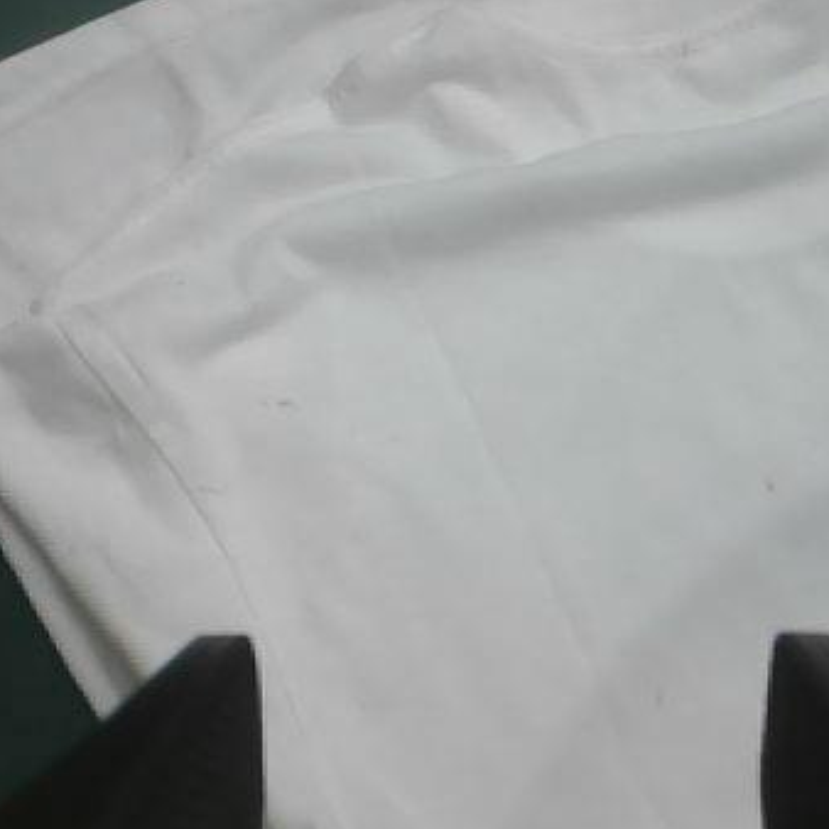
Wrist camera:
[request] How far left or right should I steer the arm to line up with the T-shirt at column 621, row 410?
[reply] right: 3.6 centimeters
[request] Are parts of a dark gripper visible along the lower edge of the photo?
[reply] Yes, dark gripper fingers are visible at the lower left and lower right.
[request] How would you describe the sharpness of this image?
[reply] Somewhat soft, with limited fine detail.
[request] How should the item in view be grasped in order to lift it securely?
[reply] Pinch a raised fold firmly between the gripper's fingers and lift slowly.
